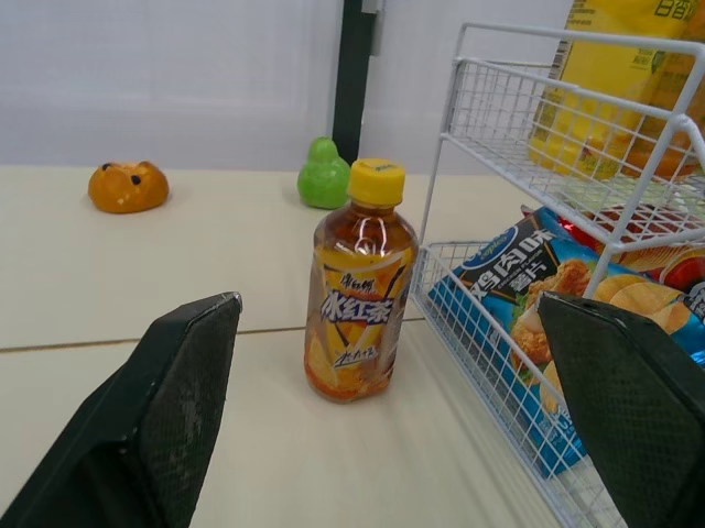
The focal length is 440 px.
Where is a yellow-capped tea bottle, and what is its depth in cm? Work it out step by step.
Pixel: (359, 297)
Opposite edges: (311, 277), (409, 284)
Apparent size = sqrt((409 - 311)**2 + (284 - 277)**2) = 98 px
Physical size ~ 5.8 cm
Distance from the camera = focal length * physical size / apparent size = 440 * 5.8 / 98 = 26.0 cm
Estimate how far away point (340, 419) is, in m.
0.282
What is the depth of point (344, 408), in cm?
29.0
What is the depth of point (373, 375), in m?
0.282
